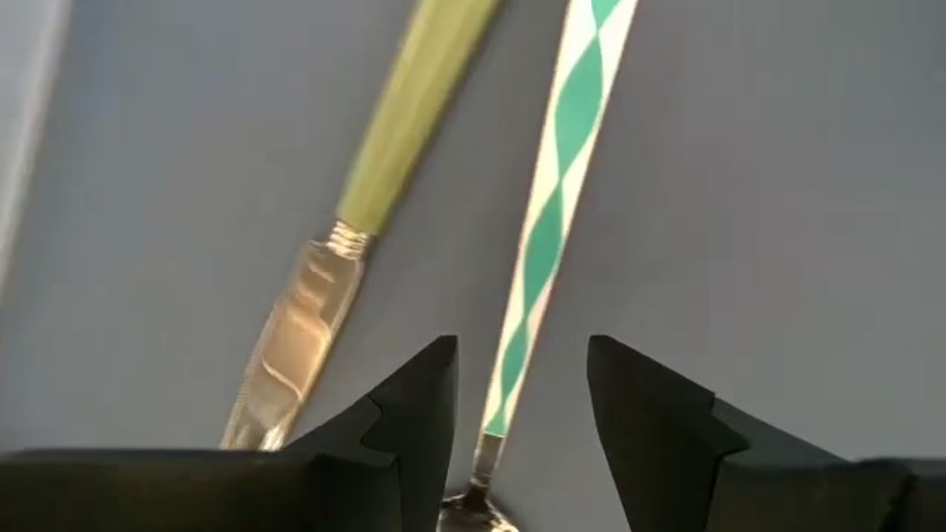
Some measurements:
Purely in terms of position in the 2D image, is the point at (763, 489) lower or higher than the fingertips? lower
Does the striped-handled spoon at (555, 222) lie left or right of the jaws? right
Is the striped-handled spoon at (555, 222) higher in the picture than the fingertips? yes
